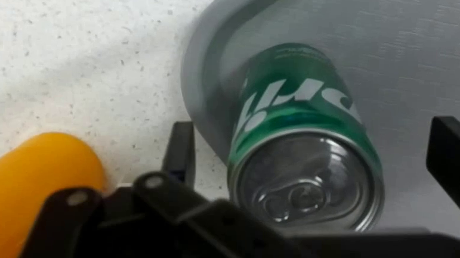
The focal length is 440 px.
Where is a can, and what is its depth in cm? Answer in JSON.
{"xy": [304, 176], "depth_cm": 15.0}
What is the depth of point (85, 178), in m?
0.251
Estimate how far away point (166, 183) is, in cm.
11.2
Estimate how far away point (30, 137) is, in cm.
27.3
